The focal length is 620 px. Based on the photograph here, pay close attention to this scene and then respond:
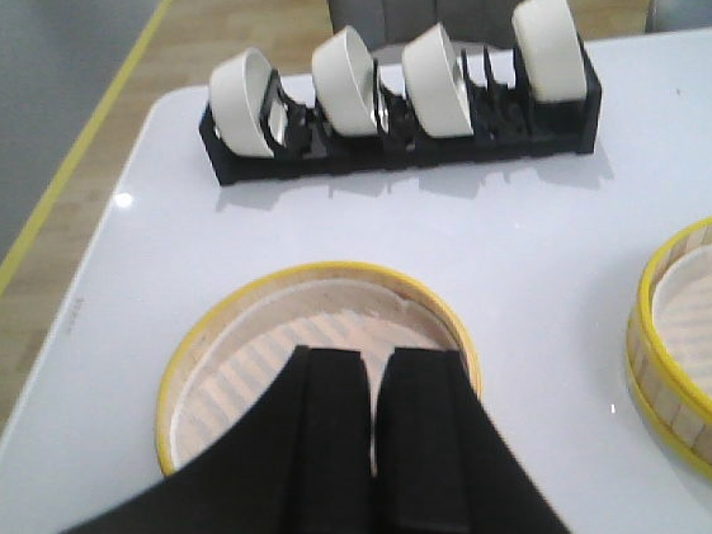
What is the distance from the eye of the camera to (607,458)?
0.421 meters

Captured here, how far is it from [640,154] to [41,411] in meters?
0.601

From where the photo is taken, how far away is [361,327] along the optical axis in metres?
0.495

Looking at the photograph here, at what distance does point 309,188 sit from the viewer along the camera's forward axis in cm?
66.4

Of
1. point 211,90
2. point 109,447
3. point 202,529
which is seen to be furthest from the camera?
point 211,90

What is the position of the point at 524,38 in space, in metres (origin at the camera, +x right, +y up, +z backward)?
(0.161, 0.218, -0.586)

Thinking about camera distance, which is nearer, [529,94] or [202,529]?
[202,529]

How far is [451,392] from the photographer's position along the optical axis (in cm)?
10.1

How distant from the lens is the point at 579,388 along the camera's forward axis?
0.459m

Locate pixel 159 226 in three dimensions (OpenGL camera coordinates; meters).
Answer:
(-0.203, 0.042, -0.652)

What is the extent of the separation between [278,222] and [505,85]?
0.997ft

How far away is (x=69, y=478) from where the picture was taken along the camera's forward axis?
474 millimetres

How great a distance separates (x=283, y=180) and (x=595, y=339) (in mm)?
362

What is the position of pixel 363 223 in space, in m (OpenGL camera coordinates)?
(0.008, 0.043, -0.614)

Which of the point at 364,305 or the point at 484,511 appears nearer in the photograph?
the point at 484,511

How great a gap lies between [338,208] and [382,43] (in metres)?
0.923

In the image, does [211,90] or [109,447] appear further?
[211,90]

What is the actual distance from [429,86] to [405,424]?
0.542 meters

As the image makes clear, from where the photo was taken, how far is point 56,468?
1.578 feet

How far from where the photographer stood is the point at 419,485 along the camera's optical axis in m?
0.078

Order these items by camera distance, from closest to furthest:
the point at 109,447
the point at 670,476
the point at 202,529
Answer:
the point at 202,529 → the point at 670,476 → the point at 109,447

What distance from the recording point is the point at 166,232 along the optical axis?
64.5 cm

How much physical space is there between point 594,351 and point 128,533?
0.462 meters
